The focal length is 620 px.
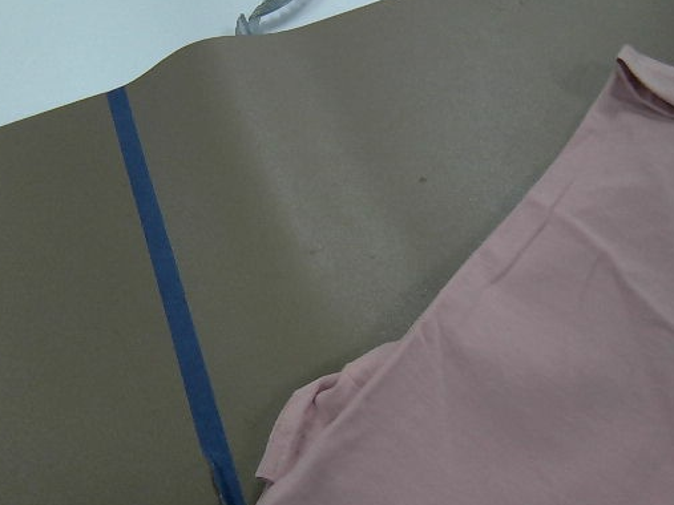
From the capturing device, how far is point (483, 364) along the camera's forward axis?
23.7cm

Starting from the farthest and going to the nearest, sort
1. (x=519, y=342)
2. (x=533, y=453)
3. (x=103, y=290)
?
(x=103, y=290), (x=519, y=342), (x=533, y=453)

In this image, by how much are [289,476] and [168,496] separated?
45 millimetres

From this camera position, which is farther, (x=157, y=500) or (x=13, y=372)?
(x=13, y=372)

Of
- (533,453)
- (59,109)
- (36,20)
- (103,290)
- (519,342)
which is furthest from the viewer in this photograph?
(36,20)

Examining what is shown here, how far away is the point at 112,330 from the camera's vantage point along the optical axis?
0.844ft

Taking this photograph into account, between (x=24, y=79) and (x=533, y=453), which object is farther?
(x=24, y=79)

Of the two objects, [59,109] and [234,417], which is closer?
[234,417]

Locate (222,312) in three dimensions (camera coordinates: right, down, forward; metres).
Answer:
(-0.048, 0.025, 0.257)

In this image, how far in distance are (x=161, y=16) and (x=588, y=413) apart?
435 millimetres

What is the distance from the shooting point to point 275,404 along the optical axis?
236mm

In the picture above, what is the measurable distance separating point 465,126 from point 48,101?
326 millimetres

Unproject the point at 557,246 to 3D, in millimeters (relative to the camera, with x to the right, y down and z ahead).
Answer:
(92, -2, 259)

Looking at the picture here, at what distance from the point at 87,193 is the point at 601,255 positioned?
0.232 m

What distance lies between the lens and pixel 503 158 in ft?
0.929

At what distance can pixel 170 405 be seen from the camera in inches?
9.43

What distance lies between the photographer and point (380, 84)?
311 millimetres

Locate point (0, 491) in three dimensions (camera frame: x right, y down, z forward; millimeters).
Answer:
(-126, 89, 229)

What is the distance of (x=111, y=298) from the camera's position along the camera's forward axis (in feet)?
0.868

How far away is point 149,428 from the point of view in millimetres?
236

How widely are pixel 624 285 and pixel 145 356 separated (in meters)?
0.195

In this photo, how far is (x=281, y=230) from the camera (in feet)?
0.899

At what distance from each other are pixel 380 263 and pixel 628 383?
106 mm
